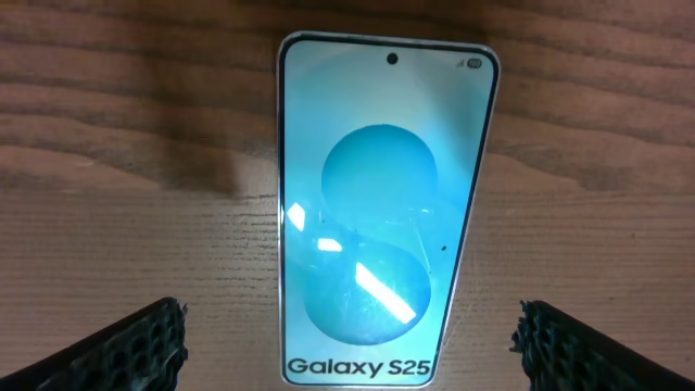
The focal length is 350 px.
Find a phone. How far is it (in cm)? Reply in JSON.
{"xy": [387, 98], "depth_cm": 11.1}
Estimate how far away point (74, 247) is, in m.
0.132
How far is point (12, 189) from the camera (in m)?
0.122
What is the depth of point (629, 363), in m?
0.061
